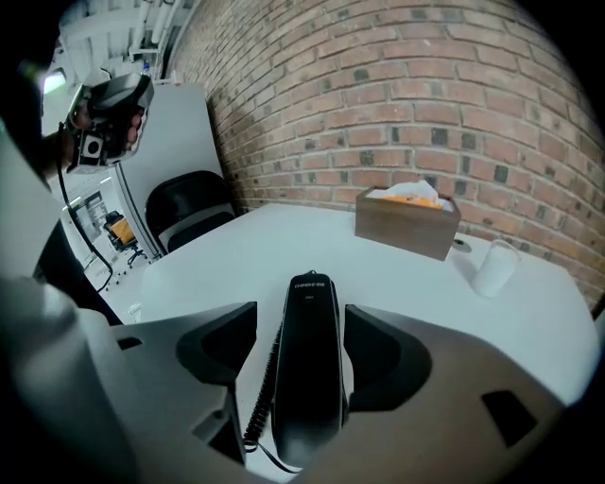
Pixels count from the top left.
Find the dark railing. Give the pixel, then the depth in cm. No dark railing in view, so I can't say.
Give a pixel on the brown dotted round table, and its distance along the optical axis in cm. I can't see the brown dotted round table here.
